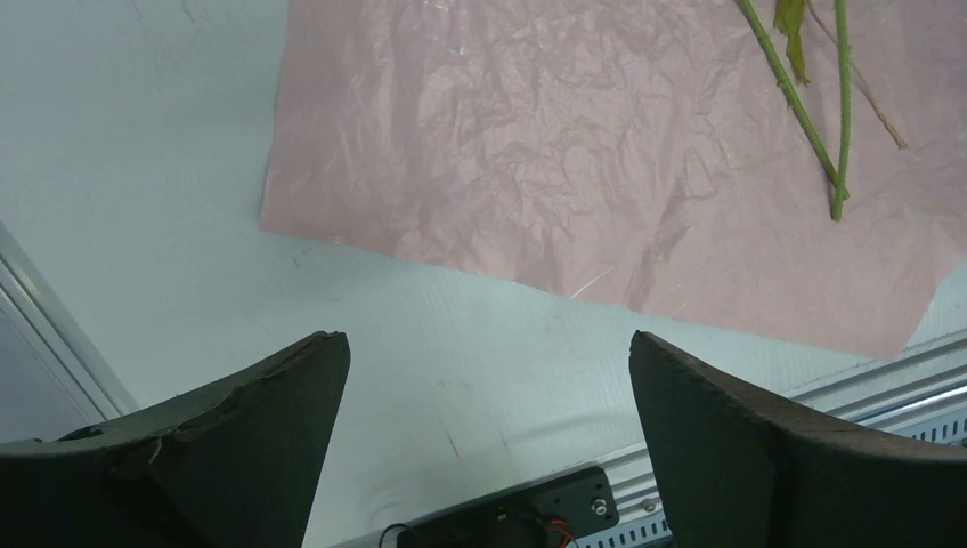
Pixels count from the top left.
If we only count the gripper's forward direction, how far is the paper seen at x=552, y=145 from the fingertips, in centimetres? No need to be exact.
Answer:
~20 cm
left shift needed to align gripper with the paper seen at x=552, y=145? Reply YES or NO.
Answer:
NO
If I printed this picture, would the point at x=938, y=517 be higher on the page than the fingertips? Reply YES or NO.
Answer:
NO
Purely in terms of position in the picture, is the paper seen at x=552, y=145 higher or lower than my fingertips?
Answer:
higher
